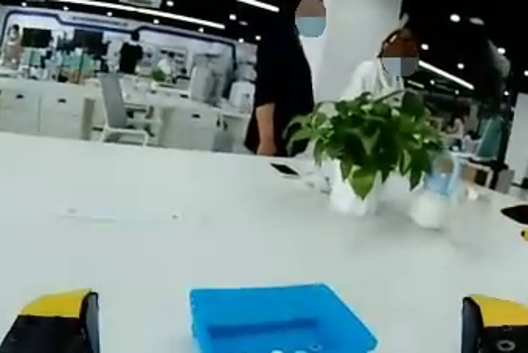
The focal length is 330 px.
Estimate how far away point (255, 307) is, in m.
0.34
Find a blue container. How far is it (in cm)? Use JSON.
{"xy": [277, 339], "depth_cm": 32.4}
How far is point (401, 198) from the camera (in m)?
1.06
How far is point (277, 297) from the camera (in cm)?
34.9
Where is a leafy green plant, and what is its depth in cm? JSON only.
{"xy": [378, 137], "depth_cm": 71.4}
